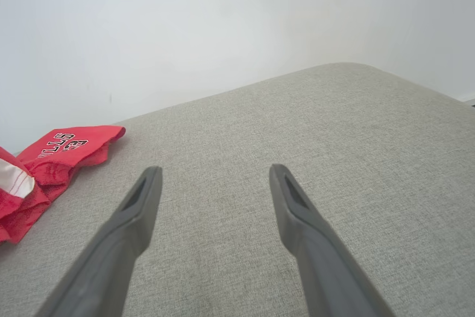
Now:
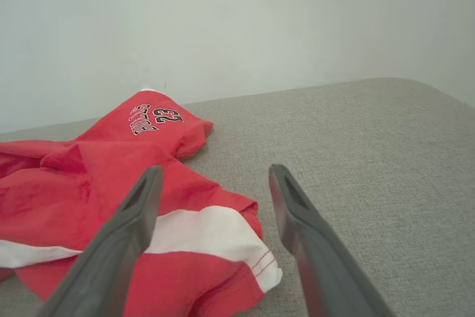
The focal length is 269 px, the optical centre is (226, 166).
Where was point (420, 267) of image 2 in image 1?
[372, 263]
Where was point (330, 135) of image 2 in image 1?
[276, 132]
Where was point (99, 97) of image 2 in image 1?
[40, 122]
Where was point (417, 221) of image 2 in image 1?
[365, 213]
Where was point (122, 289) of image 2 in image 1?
on the gripper
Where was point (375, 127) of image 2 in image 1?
[319, 117]
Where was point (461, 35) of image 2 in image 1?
[395, 12]
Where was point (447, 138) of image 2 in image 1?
[389, 119]
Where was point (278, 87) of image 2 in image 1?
[228, 86]
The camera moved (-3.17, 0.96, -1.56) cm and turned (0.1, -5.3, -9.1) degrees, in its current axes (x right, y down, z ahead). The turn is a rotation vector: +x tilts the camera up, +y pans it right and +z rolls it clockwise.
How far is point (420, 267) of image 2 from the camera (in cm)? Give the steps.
In image 1: (372, 263)
Lens distortion: small
With the camera's turn undone = (372, 263) rotated by (-0.1, 5.3, 9.1) degrees = (387, 294)
Shift in x = 387 − 420 = -33 px
Pixels from centre = 387 − 226 = 161 px
Depth = (focal length × move right − pixels from centre × move ahead) ÷ shift = (269 × (-3.17) − 161 × (-1.56)) ÷ (-33) = (-852.73 − (-251.16)) ÷ (-33) = -601.57 ÷ (-33) = 18.2 cm
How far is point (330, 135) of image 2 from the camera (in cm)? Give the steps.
In image 1: (276, 132)
Lens distortion: small
With the camera's turn undone = (276, 132) rotated by (-0.1, 5.3, 9.1) degrees = (307, 142)
Shift in x = 307 − 330 = -23 px
Pixels from centre = 307 − 226 = 81 px
Depth = (focal length × move right − pixels from centre × move ahead) ÷ shift = (269 × (-3.17) − 81 × (-1.56)) ÷ (-23) = (-852.73 − (-126.36)) ÷ (-23) = -726.37 ÷ (-23) = 31.6 cm
